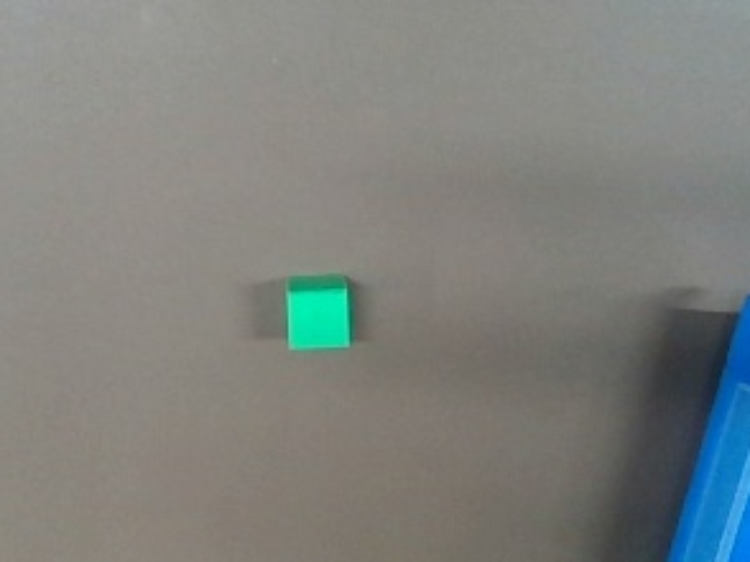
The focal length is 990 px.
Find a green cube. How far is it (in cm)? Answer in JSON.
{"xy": [320, 297], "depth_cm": 56.7}
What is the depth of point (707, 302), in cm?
58.9
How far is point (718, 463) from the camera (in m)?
0.578
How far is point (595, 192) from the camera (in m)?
0.575
